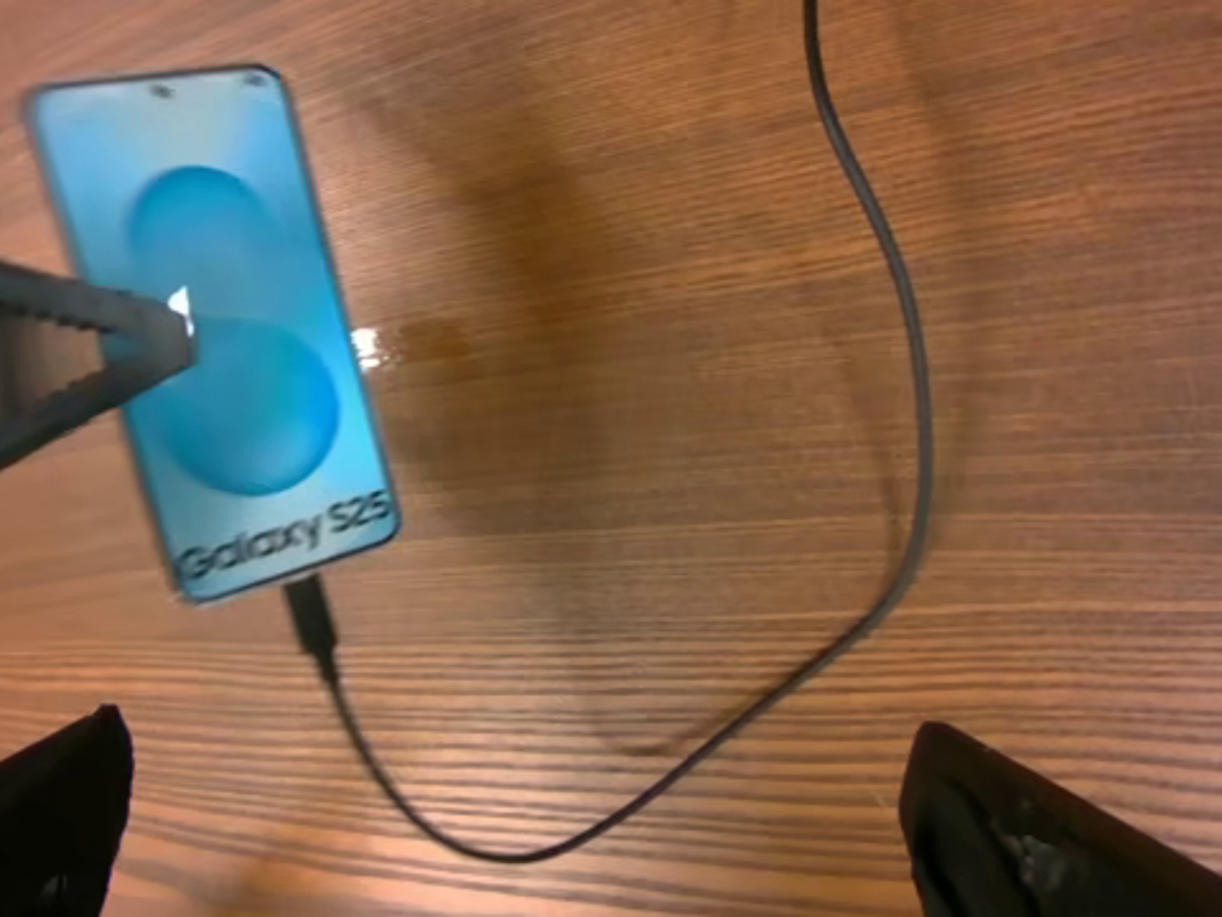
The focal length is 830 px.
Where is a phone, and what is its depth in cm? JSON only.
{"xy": [171, 149], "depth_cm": 22.0}
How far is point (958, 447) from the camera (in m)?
0.28
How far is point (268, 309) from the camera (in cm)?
23.0
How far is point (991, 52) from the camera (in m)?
0.26
